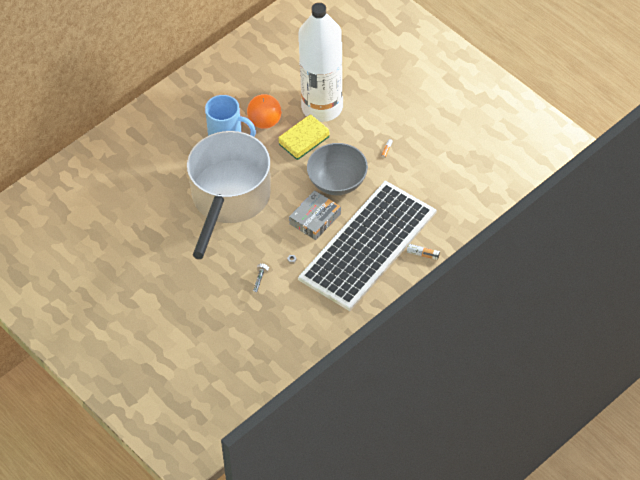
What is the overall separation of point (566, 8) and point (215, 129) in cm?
153.1

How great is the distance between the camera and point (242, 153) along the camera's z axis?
13.525 feet

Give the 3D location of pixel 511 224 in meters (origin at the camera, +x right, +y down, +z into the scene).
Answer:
(0.341, -0.028, 3.508)

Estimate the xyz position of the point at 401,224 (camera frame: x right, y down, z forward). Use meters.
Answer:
(0.167, -0.032, 4.023)

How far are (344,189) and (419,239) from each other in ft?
0.61

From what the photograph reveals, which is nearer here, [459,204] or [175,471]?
[175,471]

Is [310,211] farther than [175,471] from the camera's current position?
Yes

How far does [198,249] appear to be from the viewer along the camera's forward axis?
386.5 centimetres

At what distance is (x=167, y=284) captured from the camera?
156.24 inches

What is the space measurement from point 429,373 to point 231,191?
2.228 ft

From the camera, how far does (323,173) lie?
4.12 metres

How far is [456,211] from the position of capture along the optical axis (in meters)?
4.06

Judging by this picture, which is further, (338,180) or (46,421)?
(46,421)

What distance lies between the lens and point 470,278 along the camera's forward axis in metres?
3.52

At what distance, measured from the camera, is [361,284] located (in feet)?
12.92

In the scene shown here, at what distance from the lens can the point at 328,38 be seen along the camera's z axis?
401.1 cm

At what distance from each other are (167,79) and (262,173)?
0.34m

